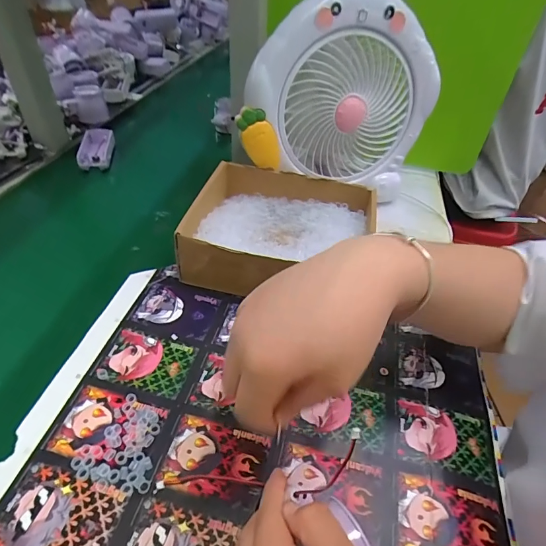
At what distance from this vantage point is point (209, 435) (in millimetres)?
318

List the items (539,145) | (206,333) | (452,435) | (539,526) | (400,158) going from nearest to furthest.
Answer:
(539,526) → (452,435) → (206,333) → (400,158) → (539,145)

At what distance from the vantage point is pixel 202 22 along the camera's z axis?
3.613 feet

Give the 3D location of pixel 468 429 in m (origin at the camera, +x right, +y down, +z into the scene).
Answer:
(0.173, 0.139, 0.336)

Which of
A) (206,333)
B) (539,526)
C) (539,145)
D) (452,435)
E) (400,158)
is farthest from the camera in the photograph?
(539,145)

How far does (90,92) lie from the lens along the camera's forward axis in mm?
683

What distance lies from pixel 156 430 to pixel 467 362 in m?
0.31

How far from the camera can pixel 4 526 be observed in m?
0.26

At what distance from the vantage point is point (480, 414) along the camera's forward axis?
1.139 feet

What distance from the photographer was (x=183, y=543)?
0.26m

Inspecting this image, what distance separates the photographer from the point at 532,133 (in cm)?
87.2

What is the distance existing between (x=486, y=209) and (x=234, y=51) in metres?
0.79

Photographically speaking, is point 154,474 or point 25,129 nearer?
point 154,474

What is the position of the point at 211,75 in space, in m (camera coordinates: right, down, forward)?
(-0.198, -0.641, 1.224)

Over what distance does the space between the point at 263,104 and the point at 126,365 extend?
35.0 centimetres

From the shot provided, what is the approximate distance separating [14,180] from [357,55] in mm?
540

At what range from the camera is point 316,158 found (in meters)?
0.56

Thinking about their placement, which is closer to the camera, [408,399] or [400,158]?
[408,399]

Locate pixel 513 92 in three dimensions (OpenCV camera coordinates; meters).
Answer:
(0.489, -0.366, 0.768)

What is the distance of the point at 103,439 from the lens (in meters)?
0.30

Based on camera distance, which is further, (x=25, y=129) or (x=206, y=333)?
(x=25, y=129)

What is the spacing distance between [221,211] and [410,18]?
0.33m

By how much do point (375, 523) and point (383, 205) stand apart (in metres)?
0.43
